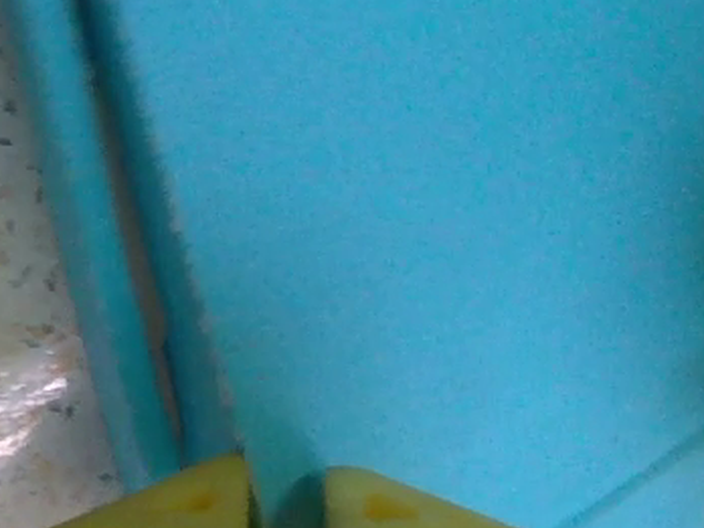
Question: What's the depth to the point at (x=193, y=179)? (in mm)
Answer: 94 mm

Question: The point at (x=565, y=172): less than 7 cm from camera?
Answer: no

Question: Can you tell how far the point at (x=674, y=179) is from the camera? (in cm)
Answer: 12 cm

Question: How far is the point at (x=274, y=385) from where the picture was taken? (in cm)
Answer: 10 cm

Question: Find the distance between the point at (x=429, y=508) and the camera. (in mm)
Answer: 79 mm

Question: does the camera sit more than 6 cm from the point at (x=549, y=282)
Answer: yes

